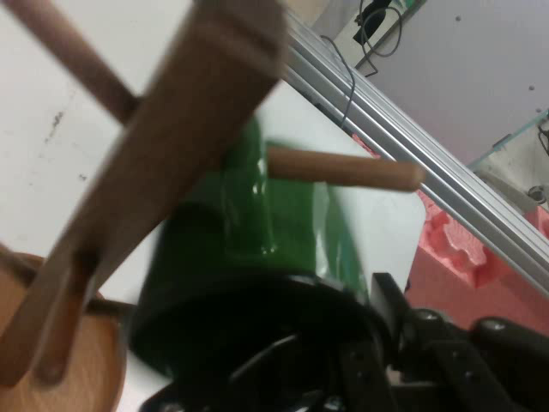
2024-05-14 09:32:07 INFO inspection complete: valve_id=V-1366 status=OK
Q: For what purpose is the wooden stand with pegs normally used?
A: Hanging mugs or cups
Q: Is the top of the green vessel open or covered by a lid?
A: Open, without a lid
Q: What's the depth to the spot at 443,98, in m? No need to be exact. Number only.
A: 1.05
Q: 0.36m — is the spot at 174,22 closer than that to the camera? Return a boolean.
A: false
Q: How far from the peg at 342,168 is the spot at 443,98, in m? No need to be exact. Number only.
A: 0.99
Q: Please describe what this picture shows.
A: The picture shows a close view of a shiny green mug at a black gripper, beside a brown wooden stand with pegs above a white surface.
Q: How far away from the viewer does the peg at 342,168 sit, in m? No need to be exact. Number only.
A: 0.14
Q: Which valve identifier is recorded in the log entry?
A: The recorded valve identifier is V-1366.
